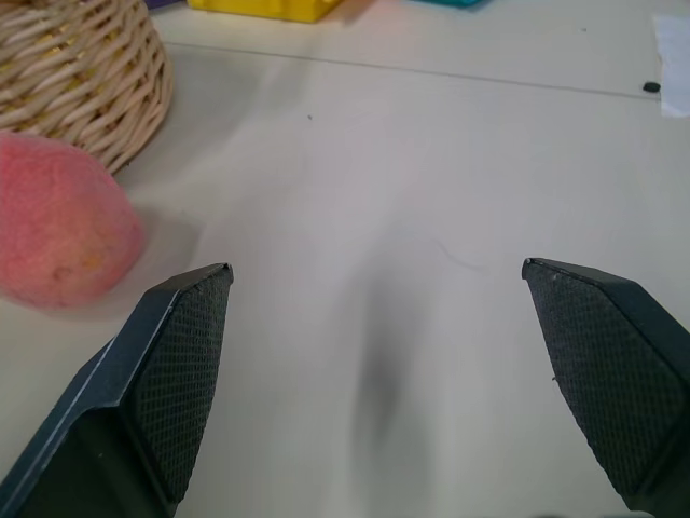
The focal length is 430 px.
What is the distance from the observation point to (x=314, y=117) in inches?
10.56

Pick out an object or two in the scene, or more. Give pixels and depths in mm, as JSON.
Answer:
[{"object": "peach", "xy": [60, 236], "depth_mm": 152}, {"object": "basket wall", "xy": [86, 77], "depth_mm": 205}]

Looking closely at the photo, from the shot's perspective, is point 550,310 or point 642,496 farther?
point 550,310

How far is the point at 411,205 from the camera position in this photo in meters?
0.21

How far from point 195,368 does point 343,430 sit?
3.27 inches

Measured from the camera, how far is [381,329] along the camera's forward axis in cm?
16.9

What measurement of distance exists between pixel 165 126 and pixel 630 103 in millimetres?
298

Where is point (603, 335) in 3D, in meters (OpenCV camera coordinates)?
(0.045, 0.013, 0.073)

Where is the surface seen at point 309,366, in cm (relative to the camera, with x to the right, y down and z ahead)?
(-1.1, 4.0, 15.9)

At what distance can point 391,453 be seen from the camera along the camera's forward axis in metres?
0.14

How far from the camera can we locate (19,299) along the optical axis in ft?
0.54

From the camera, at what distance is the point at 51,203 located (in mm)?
150

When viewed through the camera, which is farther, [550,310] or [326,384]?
[326,384]

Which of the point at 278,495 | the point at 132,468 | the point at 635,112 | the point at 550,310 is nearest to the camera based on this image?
the point at 132,468

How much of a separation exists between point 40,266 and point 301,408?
10.7 cm

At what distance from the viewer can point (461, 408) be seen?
146 millimetres

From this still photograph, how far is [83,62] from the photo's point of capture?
20.2 centimetres
